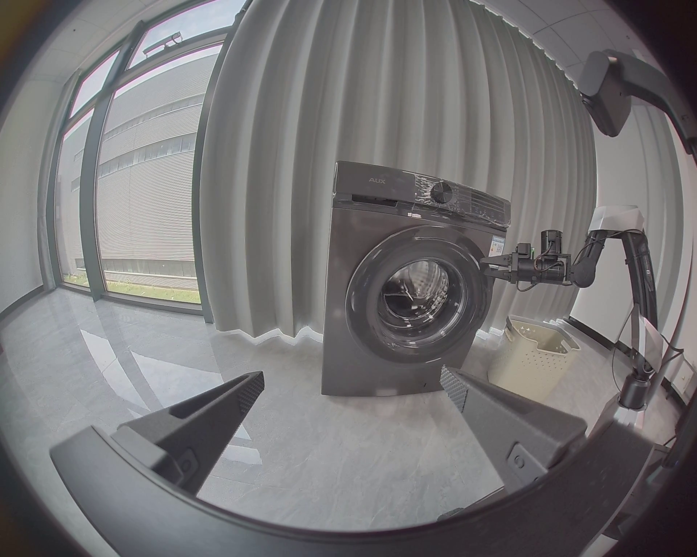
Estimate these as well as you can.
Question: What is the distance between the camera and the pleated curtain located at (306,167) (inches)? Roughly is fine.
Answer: 31 in

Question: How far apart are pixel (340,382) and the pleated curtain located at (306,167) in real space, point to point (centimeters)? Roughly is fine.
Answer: 93 cm

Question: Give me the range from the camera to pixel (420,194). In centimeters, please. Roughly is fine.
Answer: 46 cm

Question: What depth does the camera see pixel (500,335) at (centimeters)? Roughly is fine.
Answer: 119 cm

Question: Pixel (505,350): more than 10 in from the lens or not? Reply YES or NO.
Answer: YES

